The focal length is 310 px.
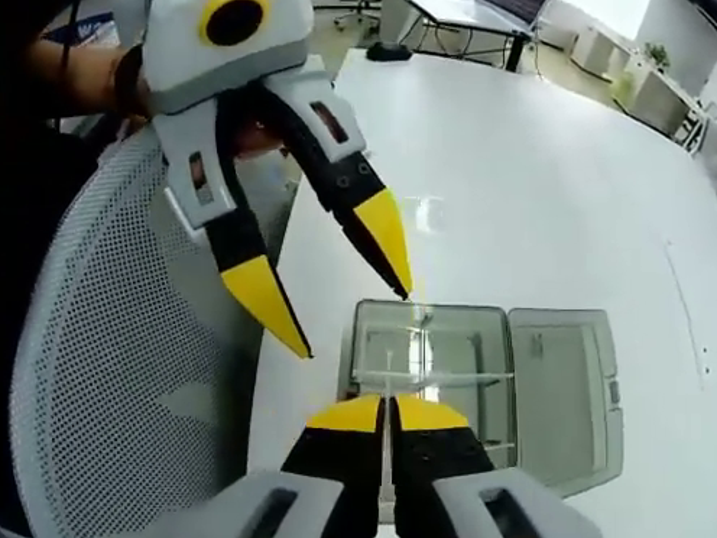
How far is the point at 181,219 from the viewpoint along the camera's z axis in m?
0.112

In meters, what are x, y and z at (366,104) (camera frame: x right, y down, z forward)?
(0.010, -0.261, 0.437)

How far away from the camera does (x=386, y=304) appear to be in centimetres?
22.5

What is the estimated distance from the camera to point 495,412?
0.204 metres

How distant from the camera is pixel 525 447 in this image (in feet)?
0.624

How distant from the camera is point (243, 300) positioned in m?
0.114

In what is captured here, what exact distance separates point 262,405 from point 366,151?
1.046 feet

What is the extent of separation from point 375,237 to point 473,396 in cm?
17.7

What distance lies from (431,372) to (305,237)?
177mm

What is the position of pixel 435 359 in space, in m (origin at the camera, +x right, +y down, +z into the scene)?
(0.065, 0.077, 0.244)

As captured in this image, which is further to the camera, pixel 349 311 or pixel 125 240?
pixel 349 311

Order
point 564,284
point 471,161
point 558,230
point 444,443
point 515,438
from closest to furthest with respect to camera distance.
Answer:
point 444,443, point 515,438, point 564,284, point 558,230, point 471,161

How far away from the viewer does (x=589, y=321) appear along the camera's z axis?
22.2cm

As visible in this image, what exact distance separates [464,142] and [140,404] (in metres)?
0.481

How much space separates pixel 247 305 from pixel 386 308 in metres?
0.129

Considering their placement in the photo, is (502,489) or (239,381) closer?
(502,489)

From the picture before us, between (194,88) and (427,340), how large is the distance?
0.797 ft

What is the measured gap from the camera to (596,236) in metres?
0.317

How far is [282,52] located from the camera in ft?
0.359

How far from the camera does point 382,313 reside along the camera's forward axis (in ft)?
0.738

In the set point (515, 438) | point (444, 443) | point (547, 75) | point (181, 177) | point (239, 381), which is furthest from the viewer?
point (547, 75)

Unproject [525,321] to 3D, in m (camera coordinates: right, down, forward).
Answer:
(0.137, 0.045, 0.223)

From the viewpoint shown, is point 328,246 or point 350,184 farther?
point 328,246
